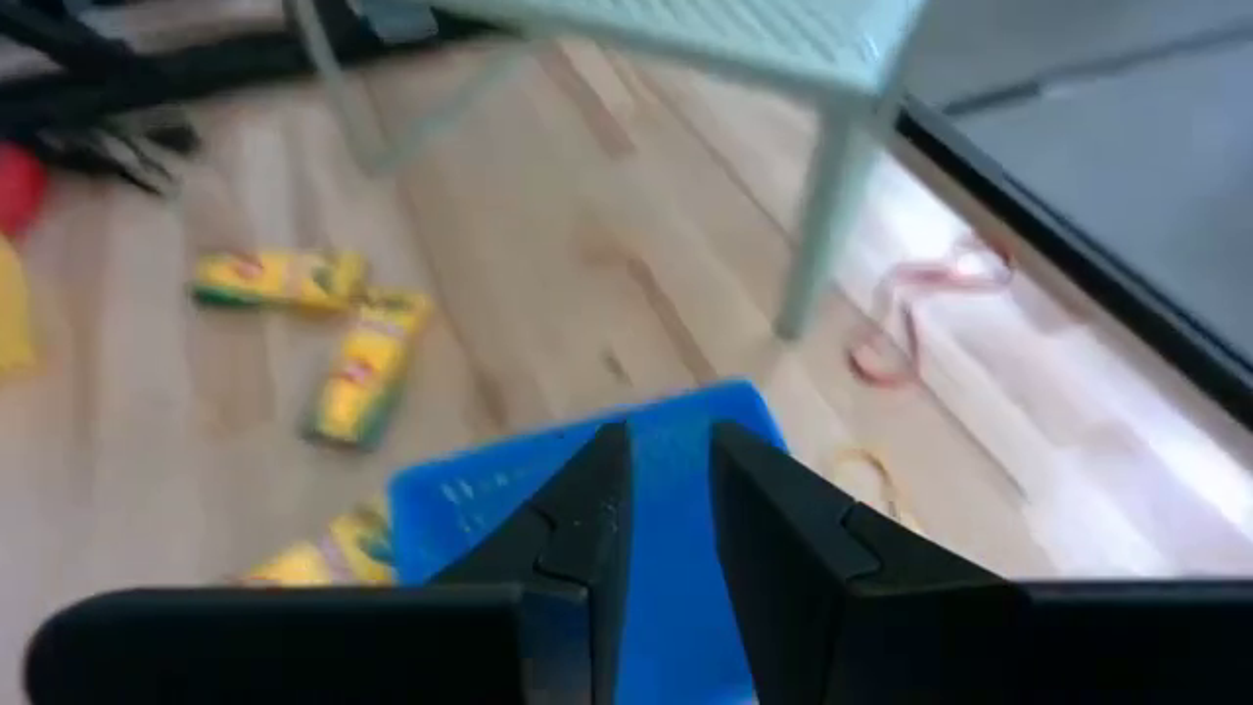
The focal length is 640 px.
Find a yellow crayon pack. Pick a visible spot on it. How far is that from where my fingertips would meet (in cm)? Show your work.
Where the fingertips would meet: at (686, 454), depth ~ 10.9 cm
Yellow crayon pack: at (310, 281), depth ~ 36.1 cm
Forward = object depth - fingertip depth = 36.1 - 10.9 = 25.2 cm
Right of the fingertips ~ -19.0 cm
Down from the fingertips ~ -5.5 cm
Straight-line distance = sqrt(forward**2 + right**2 + down**2) = sqrt(25.2**2 + (-19.0)**2 + (-5.5)**2) = 32.0 cm
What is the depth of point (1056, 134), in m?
1.82
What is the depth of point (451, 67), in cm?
53.1
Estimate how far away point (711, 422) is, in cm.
27.6
